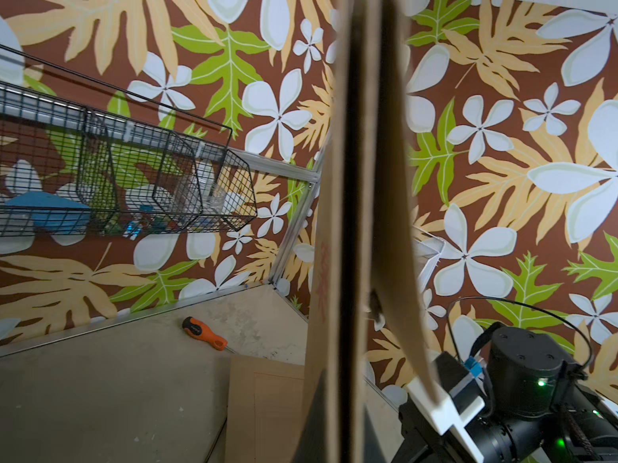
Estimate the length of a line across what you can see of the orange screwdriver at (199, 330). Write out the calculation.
True span: about 10.9 cm
Opposite edges: (183, 322), (226, 344)
Apparent span = sqrt((226 - 183)^2 + (344 - 322)^2) = 48 px
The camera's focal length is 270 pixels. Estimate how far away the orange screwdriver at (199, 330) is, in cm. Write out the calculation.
Distance = focal length * true span / apparent span = 270 * 10.9 / 48 = 61.3 cm
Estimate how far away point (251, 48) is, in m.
0.524
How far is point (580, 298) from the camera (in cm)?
54.9
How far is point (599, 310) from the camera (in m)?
0.535
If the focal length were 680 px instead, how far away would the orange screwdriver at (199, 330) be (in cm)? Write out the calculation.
Distance = focal length * true span / apparent span = 680 * 10.9 / 48 = 154.4 cm
